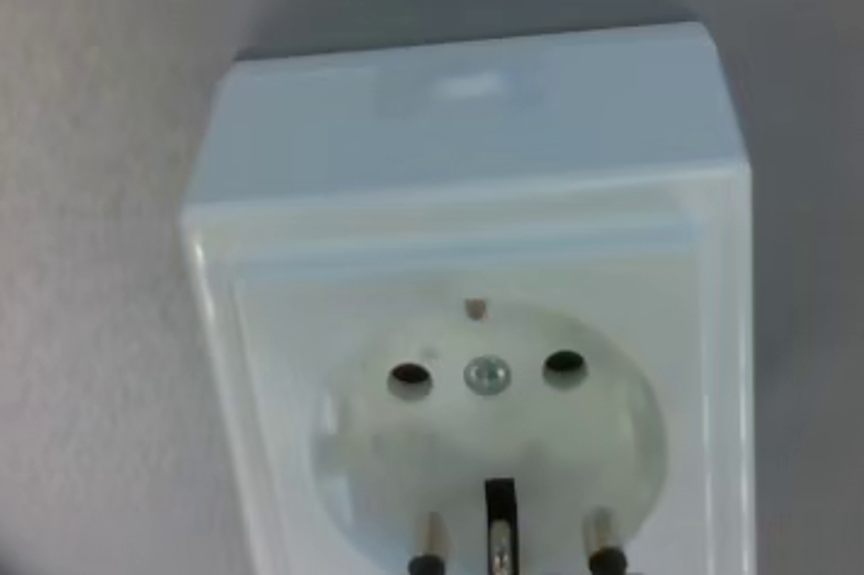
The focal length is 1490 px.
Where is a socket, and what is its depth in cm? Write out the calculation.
Position in the image: (469, 255)
Opposite edges: (213, 354), (748, 316)
Span in pixels = sqrt((748 - 213)**2 + (354 - 316)**2) = 536 px
Physical span ~ 5.7 cm
Distance from the camera = focal length * physical span / span in pixels = 1490 * 5.7 / 536 = 15.8 cm
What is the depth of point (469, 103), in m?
0.173
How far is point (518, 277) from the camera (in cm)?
15.5
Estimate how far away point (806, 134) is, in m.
0.196
